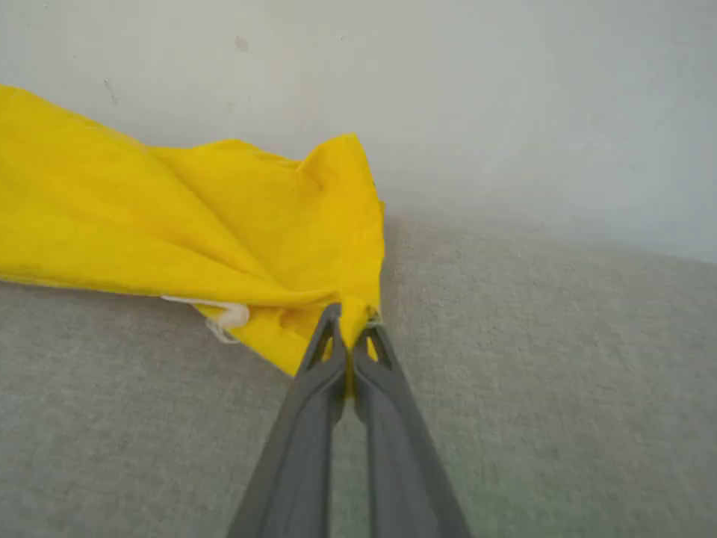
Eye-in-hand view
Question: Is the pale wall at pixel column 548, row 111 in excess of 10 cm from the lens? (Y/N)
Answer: Y

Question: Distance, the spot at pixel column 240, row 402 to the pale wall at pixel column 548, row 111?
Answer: Close to 26.4 cm.

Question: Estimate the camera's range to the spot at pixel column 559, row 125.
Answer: 25.9 cm or so.

